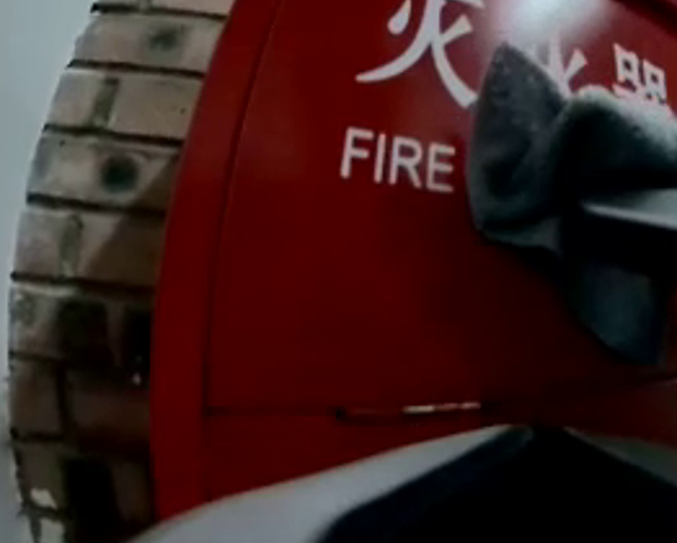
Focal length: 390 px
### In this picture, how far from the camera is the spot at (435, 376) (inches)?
I'd say 5.1 inches.

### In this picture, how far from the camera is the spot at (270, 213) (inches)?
I'd say 5.1 inches.

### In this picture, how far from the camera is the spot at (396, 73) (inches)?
I'd say 5.3 inches.

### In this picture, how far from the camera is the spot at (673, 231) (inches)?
I'd say 3.1 inches.

